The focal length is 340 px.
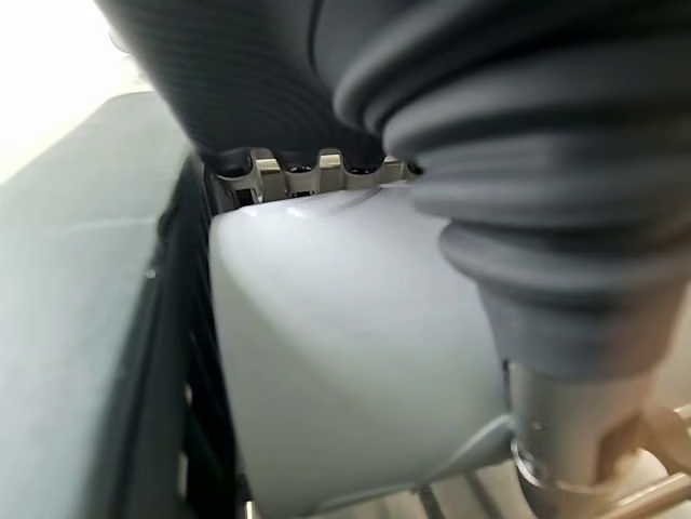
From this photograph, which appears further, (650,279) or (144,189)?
(144,189)

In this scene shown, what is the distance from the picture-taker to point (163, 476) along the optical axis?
2.33 inches

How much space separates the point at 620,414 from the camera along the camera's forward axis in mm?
67

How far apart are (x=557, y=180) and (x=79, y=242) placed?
0.093 meters

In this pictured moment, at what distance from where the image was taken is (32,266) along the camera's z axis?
0.227 ft

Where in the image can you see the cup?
(346, 346)

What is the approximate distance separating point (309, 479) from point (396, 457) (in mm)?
18

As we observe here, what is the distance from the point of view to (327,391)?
7.0 centimetres

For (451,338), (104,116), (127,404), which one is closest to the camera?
(127,404)

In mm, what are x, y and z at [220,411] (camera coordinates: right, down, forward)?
(-29, 29, 75)

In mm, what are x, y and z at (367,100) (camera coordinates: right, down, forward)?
(3, -33, 61)

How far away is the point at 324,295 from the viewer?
0.250 ft

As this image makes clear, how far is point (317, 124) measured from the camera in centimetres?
7.9

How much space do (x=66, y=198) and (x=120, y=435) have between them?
0.222 ft

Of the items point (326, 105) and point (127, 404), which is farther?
point (326, 105)

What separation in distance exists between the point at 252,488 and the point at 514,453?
5.7 centimetres

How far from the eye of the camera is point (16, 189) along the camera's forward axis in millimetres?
87

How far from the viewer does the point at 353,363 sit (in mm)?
71
